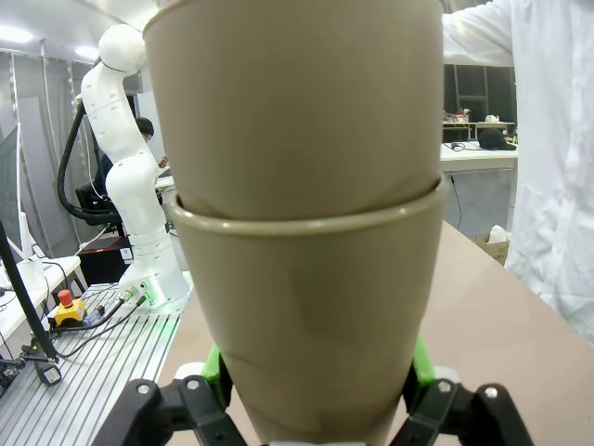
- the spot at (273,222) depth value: 0.065 m.
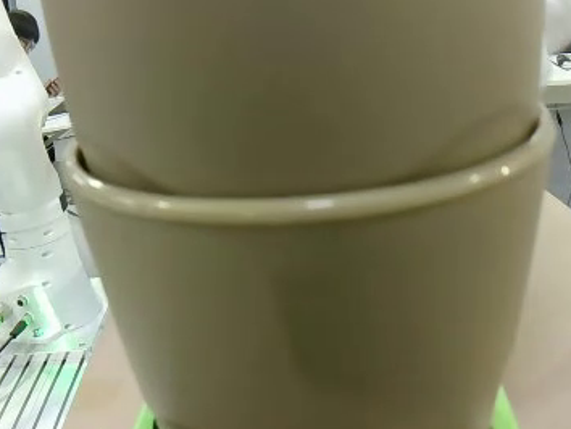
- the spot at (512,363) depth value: 0.463 m.
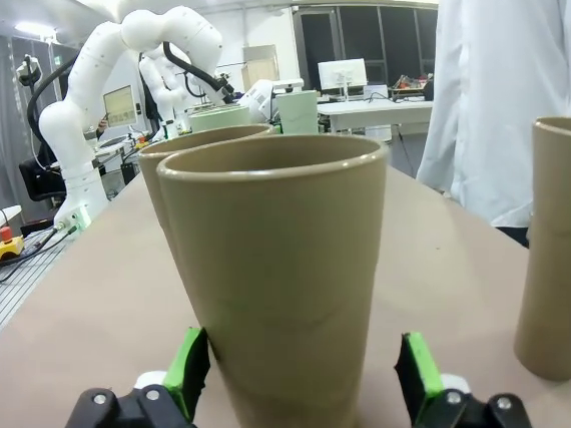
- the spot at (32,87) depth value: 2.074 m.
